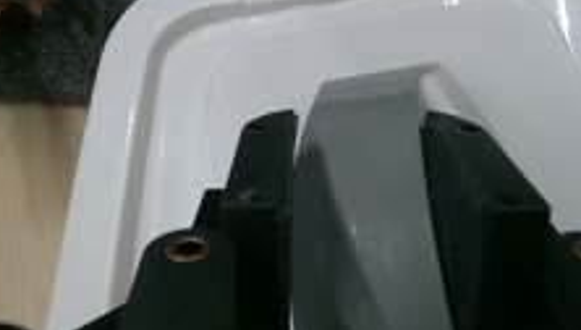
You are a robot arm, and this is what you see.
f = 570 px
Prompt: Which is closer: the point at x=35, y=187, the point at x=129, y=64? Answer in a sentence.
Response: The point at x=129, y=64 is in front.

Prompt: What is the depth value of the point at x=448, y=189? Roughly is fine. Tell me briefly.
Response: About 8 centimeters.

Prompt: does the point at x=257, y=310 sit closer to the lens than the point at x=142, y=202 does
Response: Yes.

